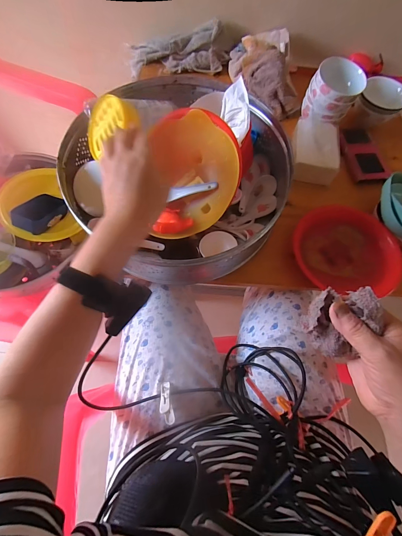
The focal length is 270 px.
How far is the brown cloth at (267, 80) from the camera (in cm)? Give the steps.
Edge pixels: (280, 29), (280, 120)
Real size ~ 22.6 cm
Apparent size = 120 - 29 = 91 px
Depth = focal length * real size / apparent size = 270 * 22.6 / 91 = 67.1 cm
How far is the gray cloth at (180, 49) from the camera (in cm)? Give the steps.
Edge pixels: (131, 76), (229, 49)
Real size ~ 26.6 cm
Apparent size = sqrt((229 - 131)**2 + (76 - 49)**2) = 102 px
Depth = focal length * real size / apparent size = 270 * 26.6 / 102 = 70.4 cm
